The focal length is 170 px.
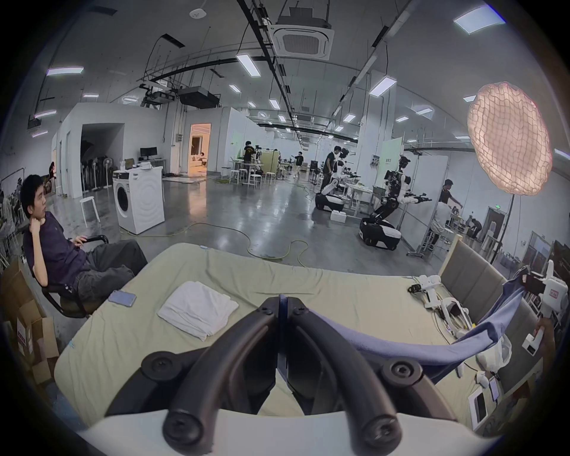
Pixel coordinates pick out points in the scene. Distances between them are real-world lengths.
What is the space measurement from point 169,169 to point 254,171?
3503mm

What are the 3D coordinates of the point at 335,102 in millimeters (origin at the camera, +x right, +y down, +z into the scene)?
(2055, -5131, 5373)

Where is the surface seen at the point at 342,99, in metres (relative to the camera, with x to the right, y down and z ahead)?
(2.183, -4.892, 4.924)

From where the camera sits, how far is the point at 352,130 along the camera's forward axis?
5684 mm

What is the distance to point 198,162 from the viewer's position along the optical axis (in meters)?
6.009

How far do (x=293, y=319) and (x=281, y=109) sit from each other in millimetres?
7667

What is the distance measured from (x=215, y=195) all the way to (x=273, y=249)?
259.1 centimetres

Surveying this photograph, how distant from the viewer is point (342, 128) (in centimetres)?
575.4

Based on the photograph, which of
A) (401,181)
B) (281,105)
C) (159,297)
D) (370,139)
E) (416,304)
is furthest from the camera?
(281,105)

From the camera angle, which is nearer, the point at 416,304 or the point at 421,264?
the point at 416,304

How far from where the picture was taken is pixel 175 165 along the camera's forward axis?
218.66 inches

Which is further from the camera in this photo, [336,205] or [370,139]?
[370,139]

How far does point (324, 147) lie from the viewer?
5.851 m

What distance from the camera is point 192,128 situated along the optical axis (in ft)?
17.477

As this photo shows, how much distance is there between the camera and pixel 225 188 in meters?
4.575

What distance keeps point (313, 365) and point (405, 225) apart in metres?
3.677

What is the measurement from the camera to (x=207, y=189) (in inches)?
167.71

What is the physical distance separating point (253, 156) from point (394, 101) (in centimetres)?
559.2

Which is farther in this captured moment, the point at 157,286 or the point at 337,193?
the point at 337,193

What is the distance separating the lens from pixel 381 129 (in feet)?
14.554

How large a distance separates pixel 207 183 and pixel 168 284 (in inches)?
198.98

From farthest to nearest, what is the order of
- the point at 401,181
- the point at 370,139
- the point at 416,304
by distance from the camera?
the point at 370,139
the point at 401,181
the point at 416,304

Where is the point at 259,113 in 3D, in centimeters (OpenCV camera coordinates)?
(-105.2, -480.4, 589.2)
